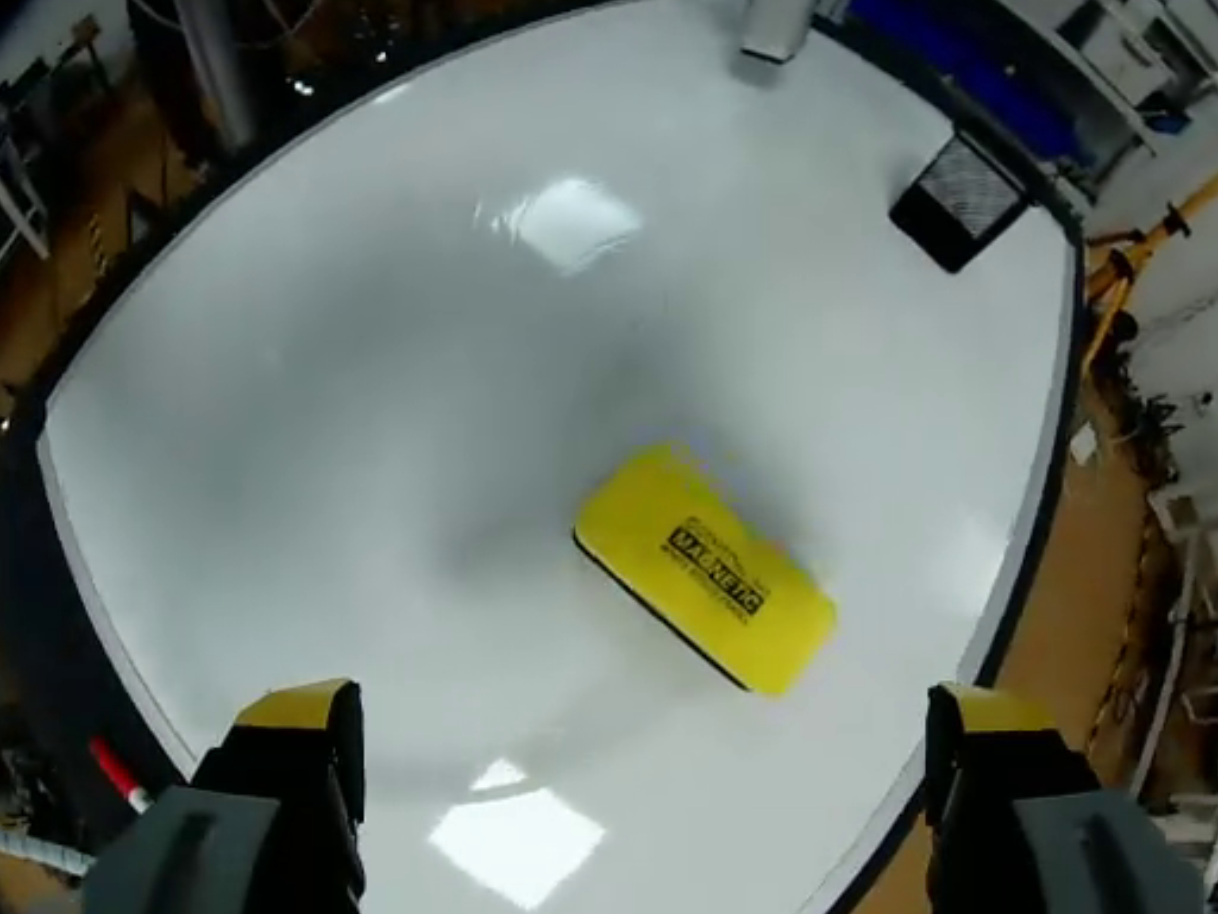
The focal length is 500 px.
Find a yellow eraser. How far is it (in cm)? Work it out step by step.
Position in the image: (657, 524)
Edge pixels: (663, 617), (749, 532)
Size in the image = sqrt((749 - 663)^2 + (617 - 532)^2) = 121 px
True size ≈ 4.8 cm
Depth = focal length * true size / size in the image = 500 * 4.8 / 121 = 19.8 cm
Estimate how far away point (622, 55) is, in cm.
32.3
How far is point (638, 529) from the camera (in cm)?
19.3
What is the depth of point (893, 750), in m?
0.204
